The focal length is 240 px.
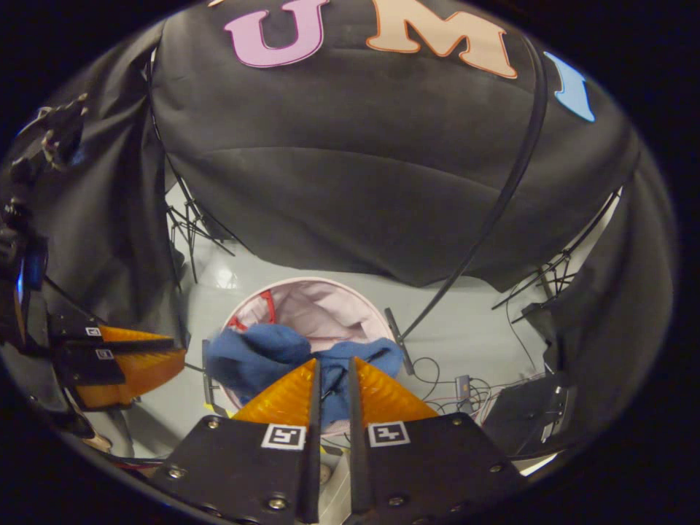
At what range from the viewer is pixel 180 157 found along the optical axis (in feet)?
1.883

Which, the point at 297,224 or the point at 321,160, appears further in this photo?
the point at 297,224

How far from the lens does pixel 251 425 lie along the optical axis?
58 millimetres

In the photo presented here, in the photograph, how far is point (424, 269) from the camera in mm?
863

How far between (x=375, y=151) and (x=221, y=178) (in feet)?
1.652

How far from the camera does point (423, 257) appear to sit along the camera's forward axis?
0.806 metres

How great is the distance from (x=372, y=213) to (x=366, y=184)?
11.0cm

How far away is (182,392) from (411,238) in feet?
3.861

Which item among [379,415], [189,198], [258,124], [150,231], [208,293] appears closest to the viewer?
[379,415]

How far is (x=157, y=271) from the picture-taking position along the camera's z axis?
0.671 m

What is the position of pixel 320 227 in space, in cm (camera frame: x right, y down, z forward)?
(-9.8, -13.5, 77.0)

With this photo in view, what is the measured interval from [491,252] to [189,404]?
143.7 cm

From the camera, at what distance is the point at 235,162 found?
23.20 inches

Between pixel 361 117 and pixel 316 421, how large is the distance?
0.607m

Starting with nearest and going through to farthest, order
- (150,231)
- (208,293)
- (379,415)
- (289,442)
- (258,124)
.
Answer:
(289,442) → (379,415) → (258,124) → (150,231) → (208,293)

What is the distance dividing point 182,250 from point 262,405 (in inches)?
43.50

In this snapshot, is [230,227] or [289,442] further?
[230,227]

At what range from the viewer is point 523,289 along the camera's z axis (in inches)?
40.05

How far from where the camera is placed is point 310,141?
1.715ft

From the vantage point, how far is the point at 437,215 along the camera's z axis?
64.7cm

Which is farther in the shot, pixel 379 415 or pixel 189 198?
pixel 189 198

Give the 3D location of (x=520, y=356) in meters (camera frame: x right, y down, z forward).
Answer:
(0.930, 0.551, 0.902)

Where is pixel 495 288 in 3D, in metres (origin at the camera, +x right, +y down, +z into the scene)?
(0.752, 0.143, 1.027)
